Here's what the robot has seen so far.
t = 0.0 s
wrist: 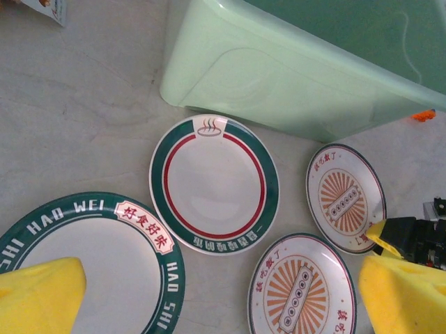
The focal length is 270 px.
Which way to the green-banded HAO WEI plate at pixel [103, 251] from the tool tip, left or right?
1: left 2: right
1

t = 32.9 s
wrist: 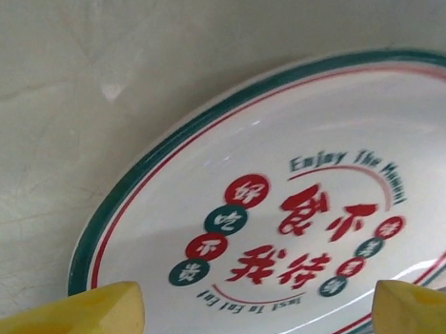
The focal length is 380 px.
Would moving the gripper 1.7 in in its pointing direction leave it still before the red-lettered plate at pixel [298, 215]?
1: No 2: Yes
2

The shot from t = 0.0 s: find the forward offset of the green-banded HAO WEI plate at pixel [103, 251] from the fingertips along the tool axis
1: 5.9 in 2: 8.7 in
1

